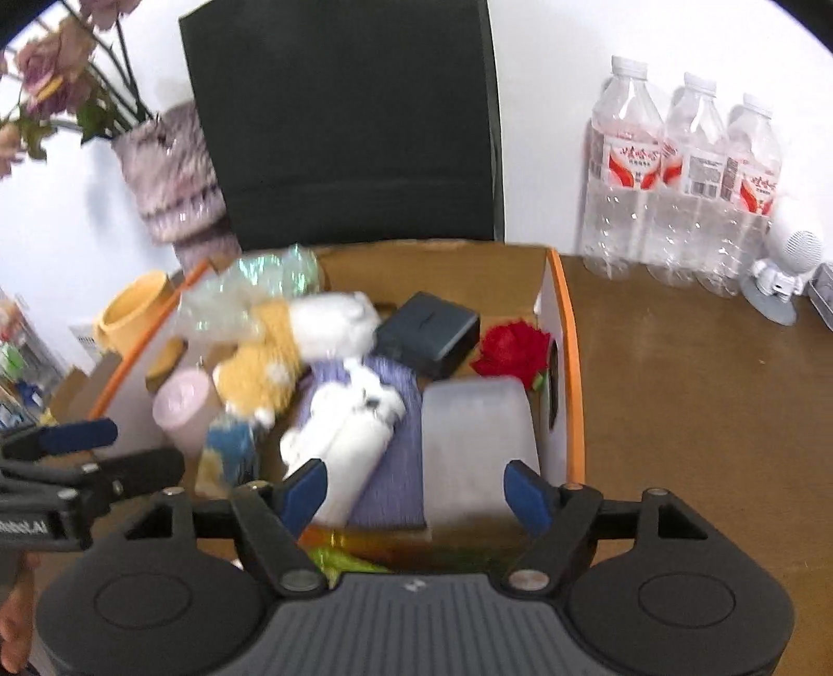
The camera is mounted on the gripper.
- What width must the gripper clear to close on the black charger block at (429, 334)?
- Close to 6.3 cm.
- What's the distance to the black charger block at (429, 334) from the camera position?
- 27.1 cm, roughly.
